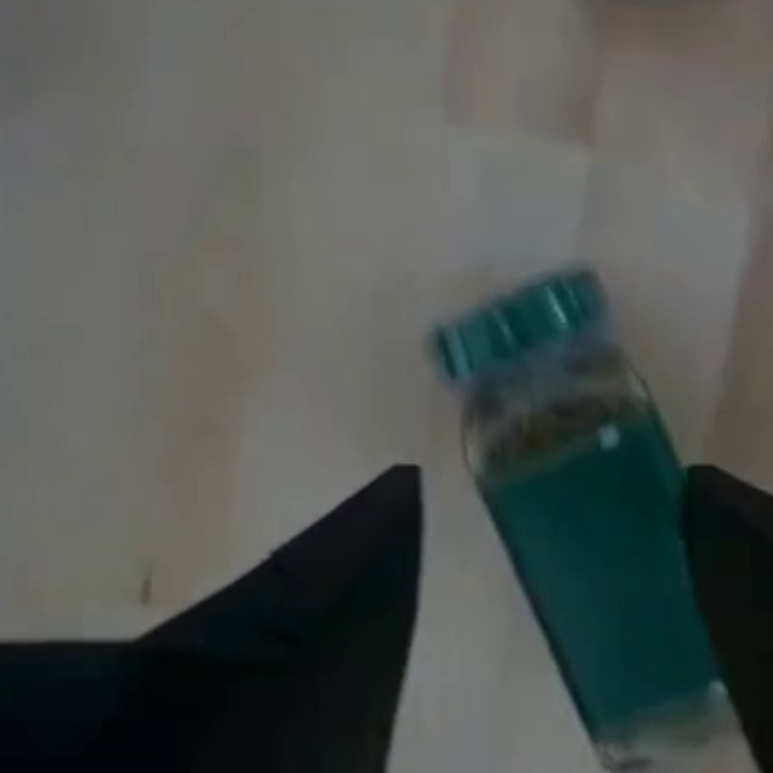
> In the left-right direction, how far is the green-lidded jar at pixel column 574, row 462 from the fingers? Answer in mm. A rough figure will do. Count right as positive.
+7
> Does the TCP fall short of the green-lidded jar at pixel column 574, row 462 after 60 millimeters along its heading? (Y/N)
N
